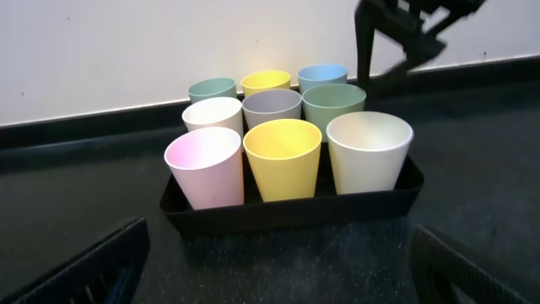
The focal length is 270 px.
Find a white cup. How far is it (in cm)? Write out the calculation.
Location: (369, 135)
Edges: (368, 112), (374, 191)
Size in the image = sqrt((374 - 368)^2 + (191 - 112)^2) = 79 px
Physical size: about 8.0 cm
Distance from the camera = focal length * physical size / size in the image = 270 * 8.0 / 79 = 27.3 cm
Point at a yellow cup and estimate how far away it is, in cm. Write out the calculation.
Location: (282, 142)
Edges: (280, 119), (288, 199)
Size in the image = sqrt((288 - 280)^2 + (199 - 119)^2) = 80 px
Physical size: about 8.3 cm
Distance from the camera = focal length * physical size / size in the image = 270 * 8.3 / 80 = 28.0 cm
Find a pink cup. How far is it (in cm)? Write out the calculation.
Location: (203, 154)
Edges: (201, 128), (206, 208)
Size in the image = sqrt((206 - 201)^2 + (208 - 128)^2) = 80 px
Physical size: about 8.6 cm
Distance from the camera = focal length * physical size / size in the image = 270 * 8.6 / 80 = 29.0 cm
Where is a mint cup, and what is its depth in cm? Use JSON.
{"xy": [334, 100], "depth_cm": 35.6}
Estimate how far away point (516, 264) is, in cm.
22.0
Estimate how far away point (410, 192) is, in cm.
25.1
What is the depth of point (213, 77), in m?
0.46
